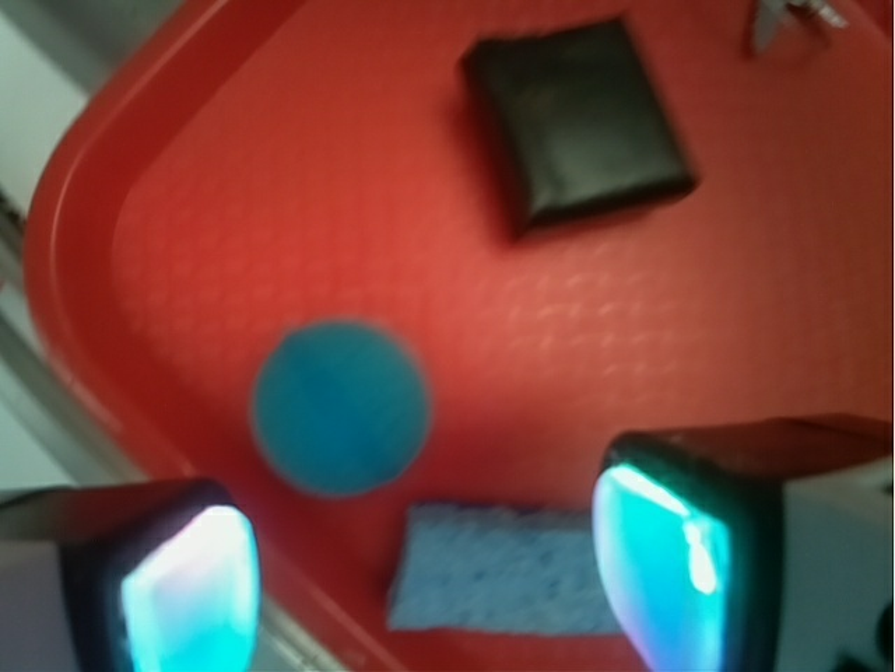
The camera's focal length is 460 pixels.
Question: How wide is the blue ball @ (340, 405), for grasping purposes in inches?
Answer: 1.9 in

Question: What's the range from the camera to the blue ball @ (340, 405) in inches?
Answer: Somewhere near 4.8 in.

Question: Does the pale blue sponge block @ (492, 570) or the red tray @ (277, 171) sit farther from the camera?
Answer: the red tray

